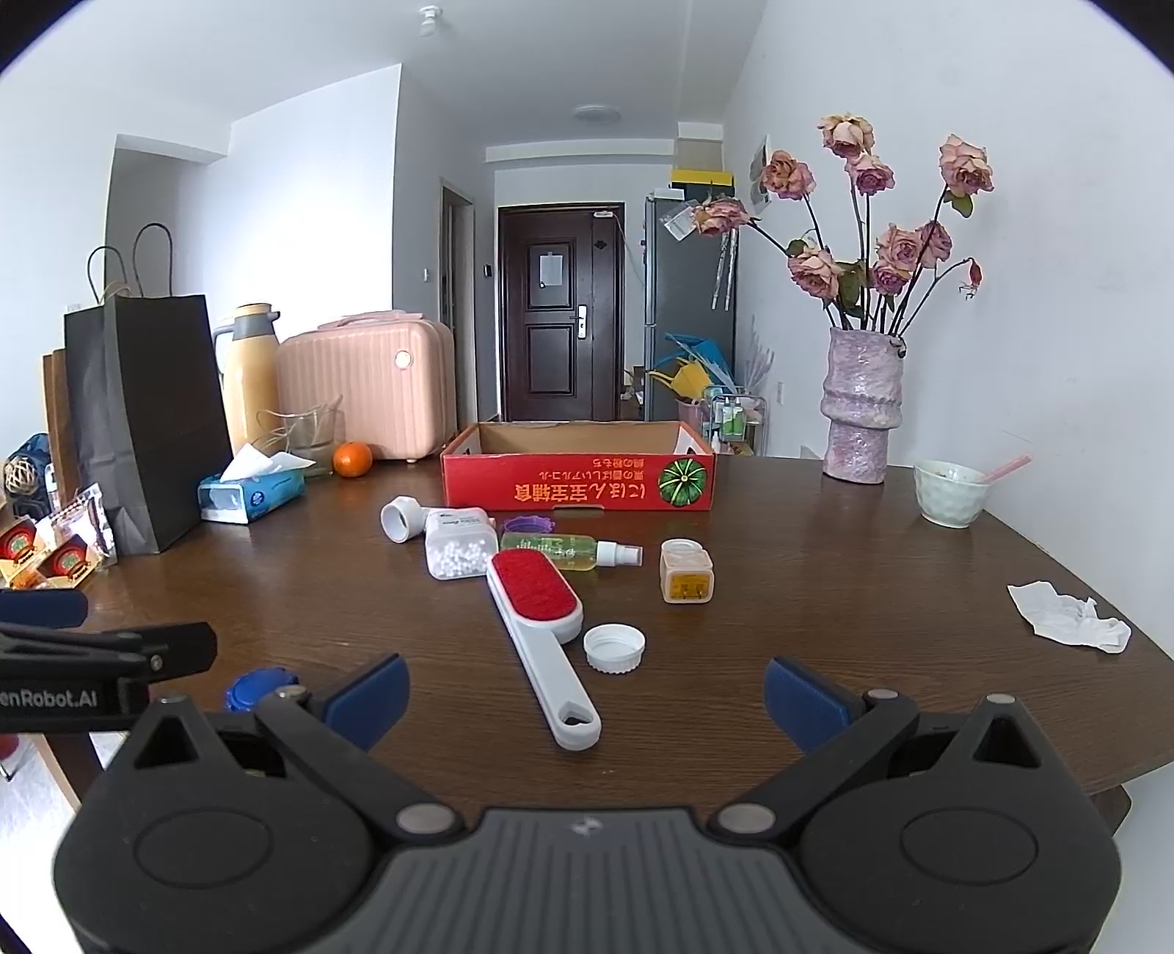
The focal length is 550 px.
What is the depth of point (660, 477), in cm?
64.3
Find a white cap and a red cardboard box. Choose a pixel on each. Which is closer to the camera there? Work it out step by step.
White cap: at (609, 555), depth ~ 49.6 cm
Red cardboard box: at (621, 465), depth ~ 63.6 cm
Comparison: 49.6 < 63.6
Answer: white cap
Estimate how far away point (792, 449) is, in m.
1.901
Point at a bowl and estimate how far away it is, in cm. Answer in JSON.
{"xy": [952, 492], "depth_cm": 58.8}
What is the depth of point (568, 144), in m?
3.949
